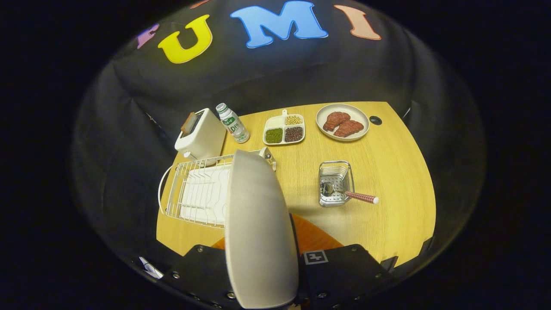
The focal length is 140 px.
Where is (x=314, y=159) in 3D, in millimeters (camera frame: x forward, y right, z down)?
(442, 112, -6)

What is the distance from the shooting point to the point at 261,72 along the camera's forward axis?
504 mm

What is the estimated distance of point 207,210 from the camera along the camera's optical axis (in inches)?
16.21

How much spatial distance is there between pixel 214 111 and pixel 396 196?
0.918 metres

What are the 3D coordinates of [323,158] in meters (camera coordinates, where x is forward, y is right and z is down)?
(0.433, 0.141, -0.007)

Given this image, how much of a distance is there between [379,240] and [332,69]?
75.0 cm

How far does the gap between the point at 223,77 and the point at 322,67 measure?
0.450 metres

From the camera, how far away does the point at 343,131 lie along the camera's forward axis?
0.447 m

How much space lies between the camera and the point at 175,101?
0.572 m

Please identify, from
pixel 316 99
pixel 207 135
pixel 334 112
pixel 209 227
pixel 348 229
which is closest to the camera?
pixel 348 229

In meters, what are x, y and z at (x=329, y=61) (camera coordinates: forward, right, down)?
(0.436, 0.219, -0.495)

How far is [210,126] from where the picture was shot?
498mm

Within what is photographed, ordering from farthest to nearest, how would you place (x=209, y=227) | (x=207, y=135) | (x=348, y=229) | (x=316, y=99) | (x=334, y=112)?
(x=316, y=99)
(x=334, y=112)
(x=207, y=135)
(x=209, y=227)
(x=348, y=229)

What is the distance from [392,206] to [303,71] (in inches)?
26.51

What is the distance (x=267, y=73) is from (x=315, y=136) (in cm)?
38.6

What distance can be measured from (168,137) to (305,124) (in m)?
1.033

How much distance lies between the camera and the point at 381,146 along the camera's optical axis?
0.394 meters

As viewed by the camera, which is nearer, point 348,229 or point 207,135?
point 348,229

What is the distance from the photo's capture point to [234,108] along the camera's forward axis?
68.1 centimetres

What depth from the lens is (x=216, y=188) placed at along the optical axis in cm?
45.5

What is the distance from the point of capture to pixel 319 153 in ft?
1.470

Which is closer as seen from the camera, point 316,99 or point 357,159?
point 357,159

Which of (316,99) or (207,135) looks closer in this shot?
(207,135)
